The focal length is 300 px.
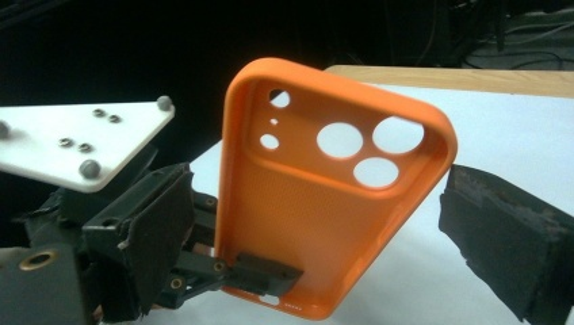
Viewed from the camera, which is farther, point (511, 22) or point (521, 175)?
point (511, 22)

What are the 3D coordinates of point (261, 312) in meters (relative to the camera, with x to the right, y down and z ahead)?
(-0.023, 0.142, 0.276)

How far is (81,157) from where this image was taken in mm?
113

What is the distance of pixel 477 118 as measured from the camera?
14.45 inches

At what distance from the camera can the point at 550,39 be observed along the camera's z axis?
1.485 metres

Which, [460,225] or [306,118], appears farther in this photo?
[306,118]

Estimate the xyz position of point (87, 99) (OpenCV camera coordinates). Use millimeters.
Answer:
(-644, -201, 946)

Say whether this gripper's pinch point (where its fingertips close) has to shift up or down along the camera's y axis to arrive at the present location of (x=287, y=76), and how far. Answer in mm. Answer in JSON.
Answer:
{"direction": "up", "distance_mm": 33}

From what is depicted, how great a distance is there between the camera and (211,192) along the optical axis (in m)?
0.450

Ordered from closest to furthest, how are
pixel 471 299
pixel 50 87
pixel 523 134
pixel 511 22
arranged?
pixel 471 299
pixel 523 134
pixel 50 87
pixel 511 22

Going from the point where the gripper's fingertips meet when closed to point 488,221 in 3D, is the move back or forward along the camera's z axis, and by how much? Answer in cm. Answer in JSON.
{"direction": "back", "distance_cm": 3.9}

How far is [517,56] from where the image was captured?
1.489 meters

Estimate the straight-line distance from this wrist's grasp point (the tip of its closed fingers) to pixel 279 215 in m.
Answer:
0.036

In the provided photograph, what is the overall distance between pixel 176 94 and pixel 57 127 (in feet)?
3.569

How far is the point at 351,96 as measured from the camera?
88 mm

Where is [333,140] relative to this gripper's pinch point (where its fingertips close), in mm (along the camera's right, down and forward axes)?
(62, -38, 328)

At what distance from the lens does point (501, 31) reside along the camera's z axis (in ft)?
4.538

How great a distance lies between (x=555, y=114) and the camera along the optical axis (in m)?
0.326

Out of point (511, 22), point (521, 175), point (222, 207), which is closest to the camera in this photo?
point (222, 207)

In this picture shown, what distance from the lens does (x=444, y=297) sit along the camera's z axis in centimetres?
23.0

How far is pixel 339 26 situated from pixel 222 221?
60.39 inches

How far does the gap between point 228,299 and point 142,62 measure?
978 mm

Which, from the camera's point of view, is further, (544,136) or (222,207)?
(544,136)

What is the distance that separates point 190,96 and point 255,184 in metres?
1.131

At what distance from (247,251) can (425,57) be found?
1.654 m

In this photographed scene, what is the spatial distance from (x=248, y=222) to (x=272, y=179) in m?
0.036

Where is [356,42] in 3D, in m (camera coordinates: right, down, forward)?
(0.371, -0.627, 1.547)
